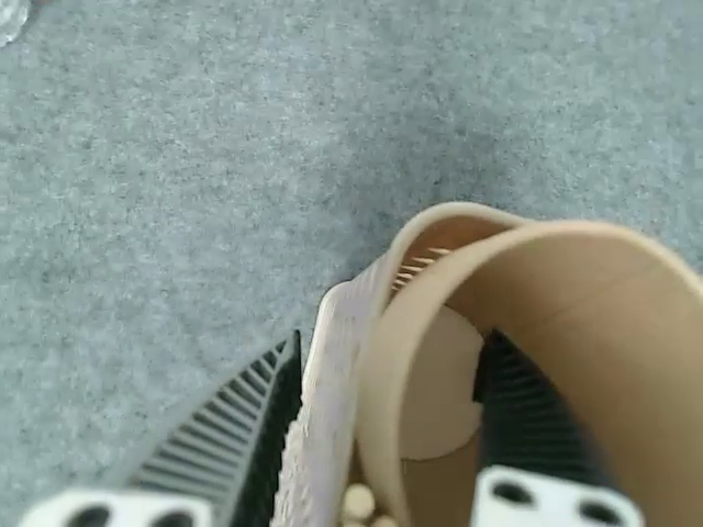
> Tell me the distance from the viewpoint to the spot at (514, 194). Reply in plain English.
Roughly 210 millimetres.
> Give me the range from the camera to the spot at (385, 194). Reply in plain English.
The depth is 210 millimetres.
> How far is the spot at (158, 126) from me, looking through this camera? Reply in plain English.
I'd estimate 208 millimetres.
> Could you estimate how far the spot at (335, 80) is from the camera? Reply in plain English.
Around 206 millimetres.
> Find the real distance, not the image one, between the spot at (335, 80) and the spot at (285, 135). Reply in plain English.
They're about 31 millimetres apart.
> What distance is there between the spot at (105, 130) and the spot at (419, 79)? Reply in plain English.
Straight line: 131 millimetres.
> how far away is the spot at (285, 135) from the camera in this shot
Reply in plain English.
Roughly 209 millimetres.
